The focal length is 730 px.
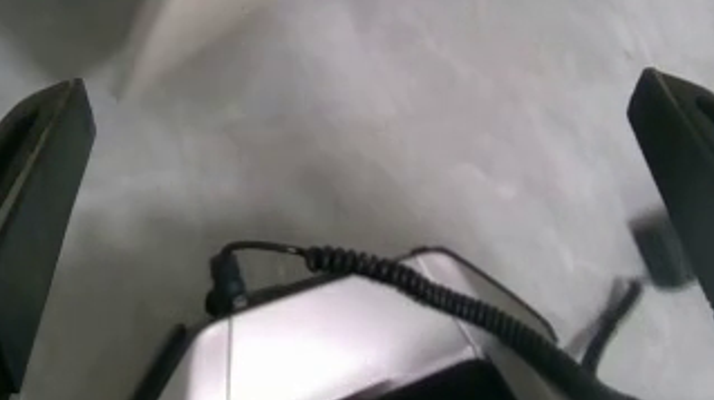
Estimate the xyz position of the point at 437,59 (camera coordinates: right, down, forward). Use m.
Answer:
(0.105, -0.193, 0.988)

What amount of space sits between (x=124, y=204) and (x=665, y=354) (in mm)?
760

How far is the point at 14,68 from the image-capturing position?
732 mm

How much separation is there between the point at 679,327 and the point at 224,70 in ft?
2.39

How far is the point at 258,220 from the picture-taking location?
32.58 inches

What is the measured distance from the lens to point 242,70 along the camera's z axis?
2.816 ft

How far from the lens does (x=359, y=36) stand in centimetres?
93.9

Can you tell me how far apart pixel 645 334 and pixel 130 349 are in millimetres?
693

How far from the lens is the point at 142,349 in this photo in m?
0.74

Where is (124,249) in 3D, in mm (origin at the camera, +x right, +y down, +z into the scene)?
(-248, 51, 756)

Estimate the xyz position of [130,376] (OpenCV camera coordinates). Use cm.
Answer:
(-23.1, 17.7, 73.5)

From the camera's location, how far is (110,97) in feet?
2.56

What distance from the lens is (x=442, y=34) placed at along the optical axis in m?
1.00

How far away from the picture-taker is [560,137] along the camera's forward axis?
104.7cm

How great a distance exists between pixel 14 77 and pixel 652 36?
0.96 meters

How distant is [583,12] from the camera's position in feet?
3.70

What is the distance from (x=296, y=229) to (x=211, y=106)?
17.4cm
